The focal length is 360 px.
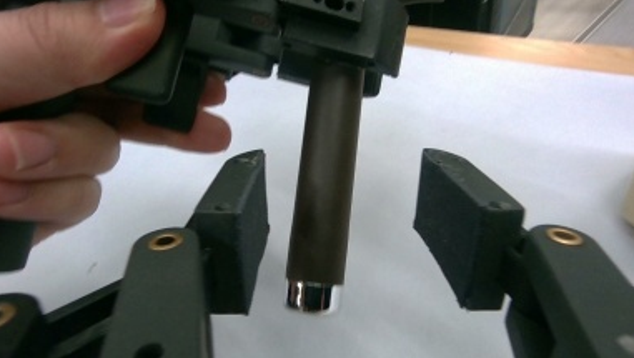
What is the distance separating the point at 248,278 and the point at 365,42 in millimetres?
76

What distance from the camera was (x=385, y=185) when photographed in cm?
24.0

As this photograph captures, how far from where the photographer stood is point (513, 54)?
0.38 meters

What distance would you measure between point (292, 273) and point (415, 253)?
0.11 meters

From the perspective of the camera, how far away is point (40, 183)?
0.10 meters

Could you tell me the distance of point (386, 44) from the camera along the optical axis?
114 millimetres

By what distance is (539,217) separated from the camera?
0.648 ft

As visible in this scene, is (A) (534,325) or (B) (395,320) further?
(B) (395,320)

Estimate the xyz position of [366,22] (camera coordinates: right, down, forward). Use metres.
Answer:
(0.015, -0.048, 0.111)

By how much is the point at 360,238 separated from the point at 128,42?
0.503 feet

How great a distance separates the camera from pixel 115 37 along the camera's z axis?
3.71 inches

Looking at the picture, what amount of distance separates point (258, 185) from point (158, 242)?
0.099 feet

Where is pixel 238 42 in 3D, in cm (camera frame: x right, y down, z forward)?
(-3.0, -5.3, 14.1)

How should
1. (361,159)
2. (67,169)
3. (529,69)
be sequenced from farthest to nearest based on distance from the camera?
(529,69) > (361,159) > (67,169)

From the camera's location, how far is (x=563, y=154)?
0.23 meters

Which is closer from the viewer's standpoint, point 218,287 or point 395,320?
point 218,287

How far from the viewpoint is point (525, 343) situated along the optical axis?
2.67 inches

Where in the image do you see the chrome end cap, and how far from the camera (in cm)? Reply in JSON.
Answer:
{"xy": [313, 297], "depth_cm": 10.6}
